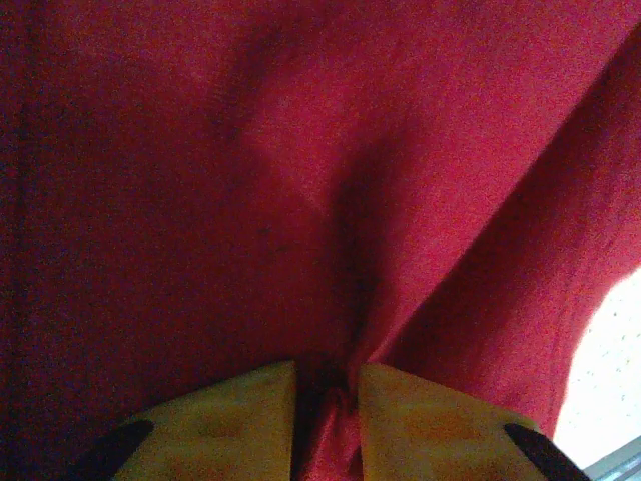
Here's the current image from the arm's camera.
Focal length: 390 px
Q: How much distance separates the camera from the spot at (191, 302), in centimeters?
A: 7.9 cm.
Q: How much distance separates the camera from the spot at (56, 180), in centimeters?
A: 6.2 cm.
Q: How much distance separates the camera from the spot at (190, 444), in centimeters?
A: 5.9 cm.
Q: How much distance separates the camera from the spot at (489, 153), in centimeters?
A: 10.6 cm.
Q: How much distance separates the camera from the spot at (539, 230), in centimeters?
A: 12.5 cm.
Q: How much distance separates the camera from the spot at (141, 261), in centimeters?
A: 7.2 cm.
